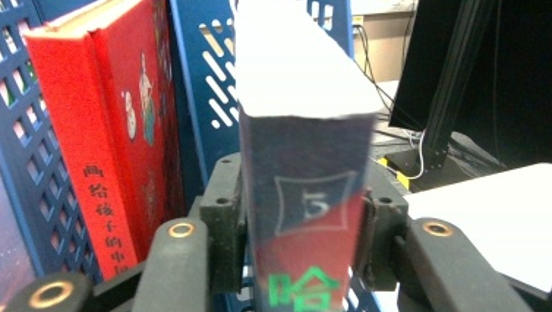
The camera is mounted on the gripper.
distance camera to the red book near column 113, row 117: 7.3 centimetres
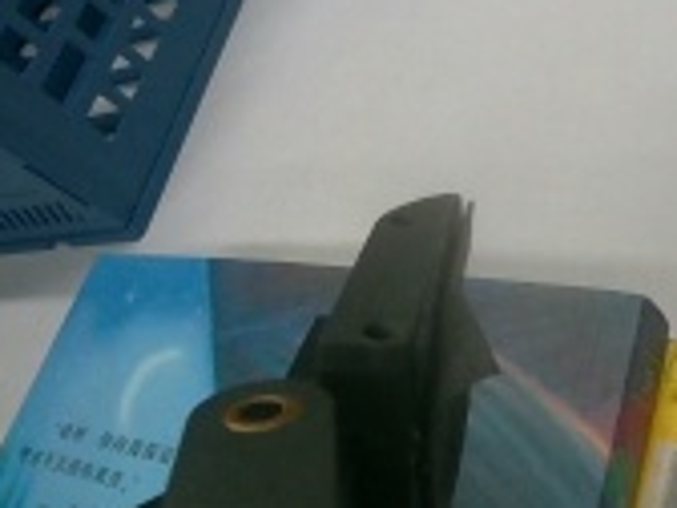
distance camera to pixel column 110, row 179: 31.9 centimetres
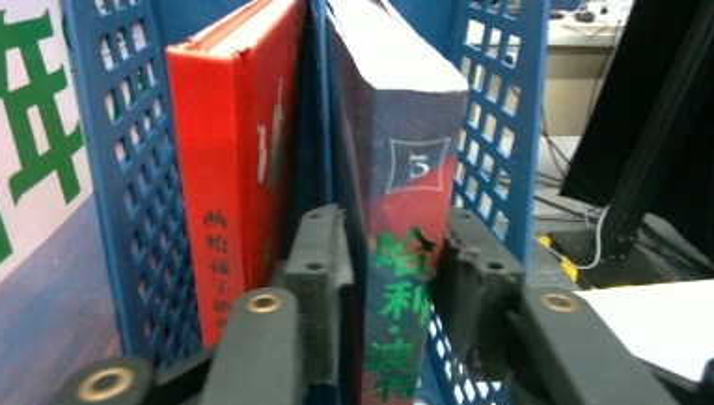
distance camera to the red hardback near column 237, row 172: 6.5 centimetres
